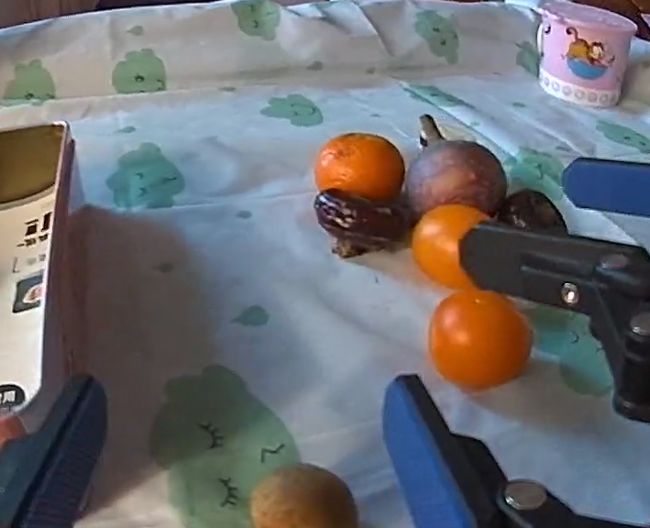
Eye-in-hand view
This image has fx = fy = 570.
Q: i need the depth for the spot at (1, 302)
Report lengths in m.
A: about 0.205 m
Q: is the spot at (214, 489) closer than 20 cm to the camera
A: yes
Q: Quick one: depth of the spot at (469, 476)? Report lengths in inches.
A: about 3.3 in
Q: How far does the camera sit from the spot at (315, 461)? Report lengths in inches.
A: about 6.3 in
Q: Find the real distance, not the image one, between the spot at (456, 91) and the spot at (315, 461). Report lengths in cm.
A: about 38.7 cm
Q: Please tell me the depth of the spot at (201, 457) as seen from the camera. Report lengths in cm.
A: about 15.8 cm
